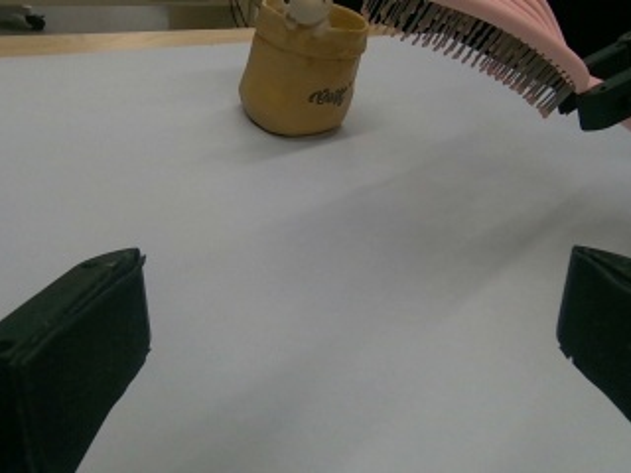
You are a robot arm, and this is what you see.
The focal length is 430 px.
Input: I need to know which is nearer the camera, the surface at (259,156) or the surface at (614,121).
A: the surface at (259,156)
B: the surface at (614,121)
Output: B
Input: closer one? the surface at (474,192) / the surface at (531,343)
A: the surface at (474,192)
B: the surface at (531,343)
Output: B
Input: So how far away from us is the surface at (200,414) in this picture?
A: 30.6 cm
B: 14.8 cm
C: 63.3 cm
D: 130.9 cm
Output: B
Input: Along the viewing direction, how far away is the surface at (249,259)?
A: 10.8 cm
B: 5.5 cm
C: 21.1 cm
Output: C
Input: How far is the surface at (430,276) from me, looking through this camera?
A: 23.2 cm
B: 33.7 cm
Output: A
Input: How distant is the surface at (430,276) from the surface at (249,259)?
A: 9.8 cm
B: 3.3 cm
C: 5.7 cm
D: 16.8 cm
Output: A
